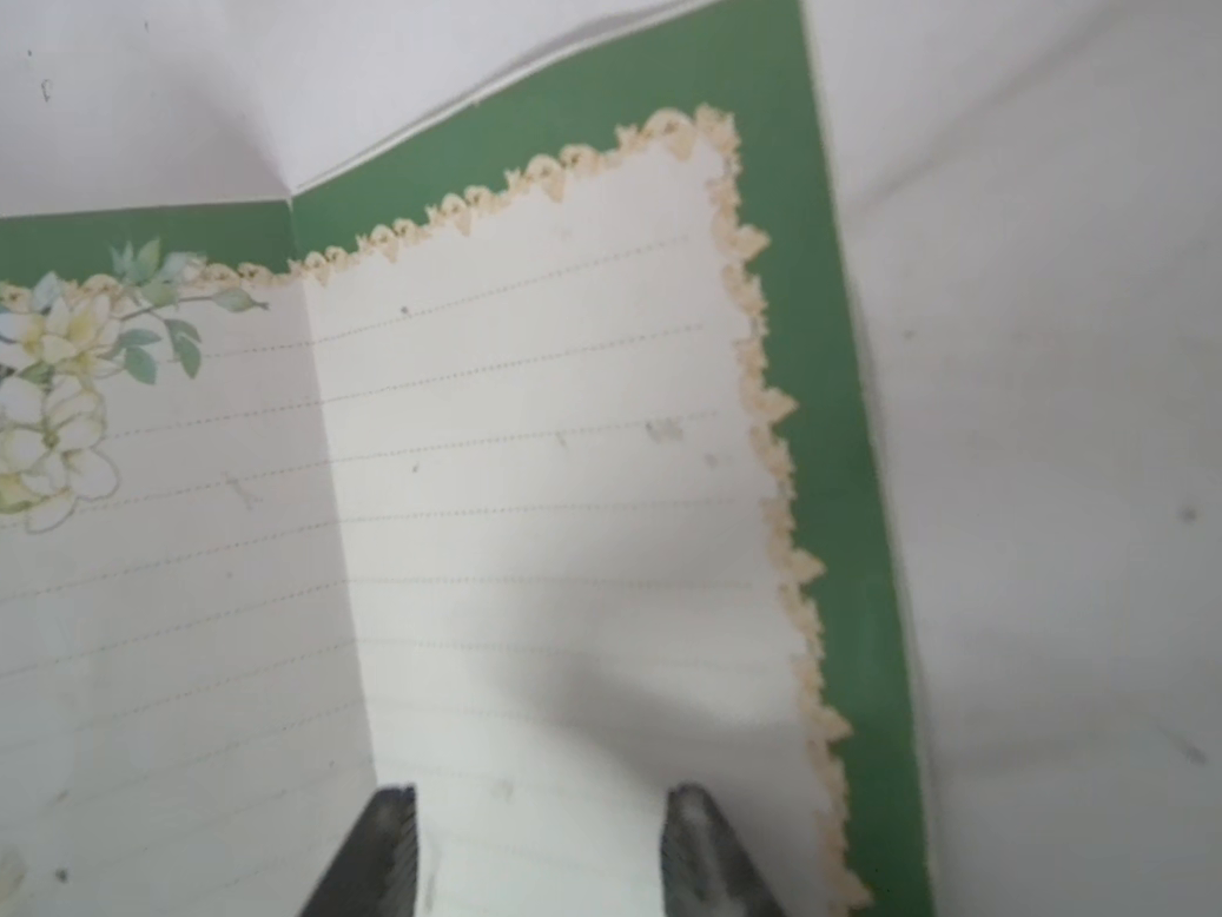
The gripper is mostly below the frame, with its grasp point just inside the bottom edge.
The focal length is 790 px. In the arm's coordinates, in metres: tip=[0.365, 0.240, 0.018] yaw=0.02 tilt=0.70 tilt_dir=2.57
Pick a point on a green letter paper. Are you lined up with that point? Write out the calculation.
Green letter paper: pixel (534, 469)
Spot straight below the gripper: (592, 795)
Error right in the image ≈ -0.009 m
Error up in the image ≈ 0.040 m
Image right, in the arm's axes = (cos(yaw), sin(yaw)) = (cos(0.02), sin(0.02)) = (1.000, 0.020)
Image up, in the arm's axes = (-sin(yaw), cos(yaw)) = (-0.020, 1.000)
Move = error right × image right + error up × image up = -0.009 × (1.000, 0.020) + 0.040 × (-0.020, 1.000) = (-0.010, 0.040) m
New position = tip + move = (0.365, 0.240) + (-0.010, 0.040) = (0.355, 0.280) m
Distance to move = √((-0.010)² + 0.040²) = 0.041 m
Lined up (within 0.02 m)? 0.041 ≥ 0.02, so no
